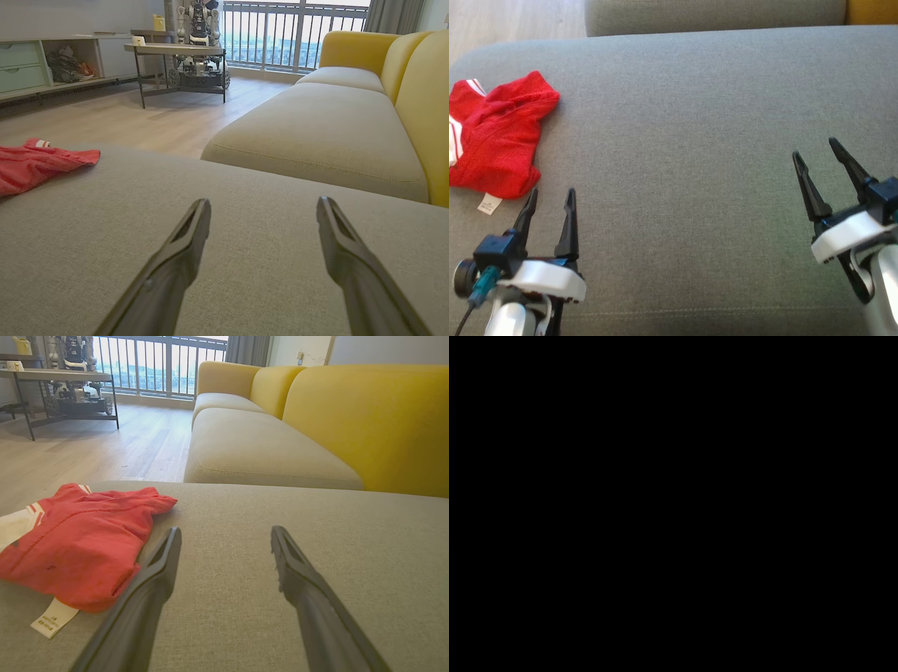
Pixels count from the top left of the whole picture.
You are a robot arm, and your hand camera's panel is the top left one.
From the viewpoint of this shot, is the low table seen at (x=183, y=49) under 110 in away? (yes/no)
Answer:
Yes.
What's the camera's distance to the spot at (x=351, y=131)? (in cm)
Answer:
Looks like 72.1 cm.
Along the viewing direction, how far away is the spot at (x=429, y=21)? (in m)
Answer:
Roughly 2.243 m.
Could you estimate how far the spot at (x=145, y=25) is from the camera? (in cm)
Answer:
It's roughly 329.0 cm from the lens.
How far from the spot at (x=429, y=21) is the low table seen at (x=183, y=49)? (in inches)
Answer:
~87.2 in
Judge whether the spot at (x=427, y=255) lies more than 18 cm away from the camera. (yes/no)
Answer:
Yes.
